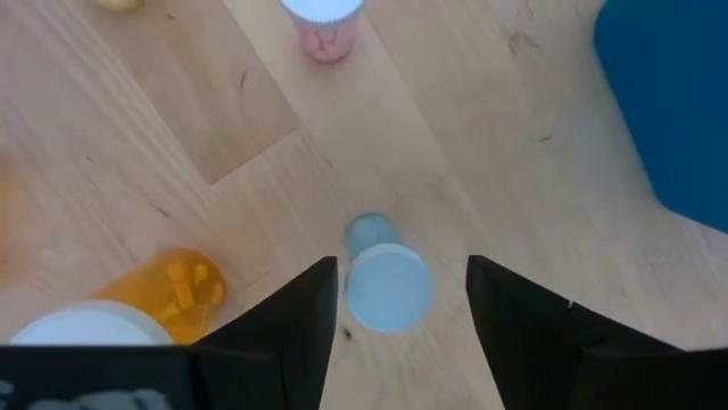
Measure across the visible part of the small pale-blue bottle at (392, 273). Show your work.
Real span ≈ 2.4 cm
Edge pixels: (347, 273), (430, 273)
Apparent span = 430 − 347 = 83 px
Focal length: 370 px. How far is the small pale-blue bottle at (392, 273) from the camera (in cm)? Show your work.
Depth = focal length × real span ÷ apparent span = 370 × 2.4 ÷ 83 = 10.7 cm
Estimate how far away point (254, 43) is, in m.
0.148
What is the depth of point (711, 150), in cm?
12.4
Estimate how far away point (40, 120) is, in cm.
14.6
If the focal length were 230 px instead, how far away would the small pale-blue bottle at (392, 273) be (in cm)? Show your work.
Depth = focal length × real span ÷ apparent span = 230 × 2.4 ÷ 83 = 6.7 cm
